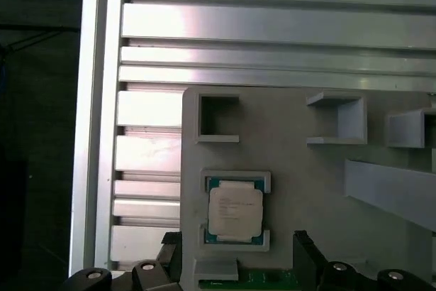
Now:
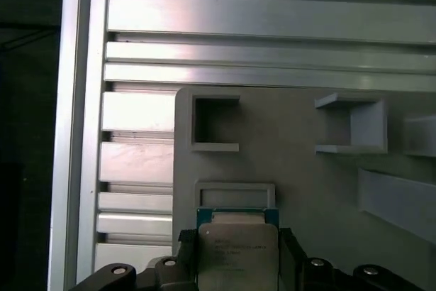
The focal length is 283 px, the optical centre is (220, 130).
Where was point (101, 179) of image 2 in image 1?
[116, 168]
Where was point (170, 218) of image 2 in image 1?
[178, 203]
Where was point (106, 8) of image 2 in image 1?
[121, 17]
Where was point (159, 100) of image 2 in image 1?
[169, 98]
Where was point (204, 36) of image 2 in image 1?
[208, 41]
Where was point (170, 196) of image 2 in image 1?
[178, 184]
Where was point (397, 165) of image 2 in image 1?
[379, 156]
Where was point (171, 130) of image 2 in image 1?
[179, 125]
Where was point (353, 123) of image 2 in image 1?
[340, 118]
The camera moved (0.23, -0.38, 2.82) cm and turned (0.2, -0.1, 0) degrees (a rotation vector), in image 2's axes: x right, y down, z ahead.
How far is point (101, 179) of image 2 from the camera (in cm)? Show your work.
Same point in image 1: (116, 168)
Lens distortion: small
Without the rotation = (116, 168) rotated by (-0.2, 0.1, 0) degrees = (117, 169)
Shift in x = 117 - 101 = 16 px
Pixels from centre = 117 - 220 = -103 px
Depth = (focal length · move right - pixels from centre · move ahead) / shift = (283 · 0.23 - (-103) · 2.82) / 16 = (65.09 - (-290.46)) / 16 = 355.55 / 16 = 22.2 cm
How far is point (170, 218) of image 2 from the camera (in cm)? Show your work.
Same point in image 1: (178, 203)
Lens distortion: small
Without the rotation = (178, 203) rotated by (-0.2, 0.1, 0) degrees = (178, 204)
Shift in y = 204 - 218 = -14 px
Pixels from centre = 204 - 130 = 74 px
Depth = (focal length · move down - pixels from centre · move ahead) / shift = (283 · (-0.38) - 74 · 2.82) / (-14) = (-107.54 - 208.68) / (-14) = -316.22 / (-14) = 22.6 cm
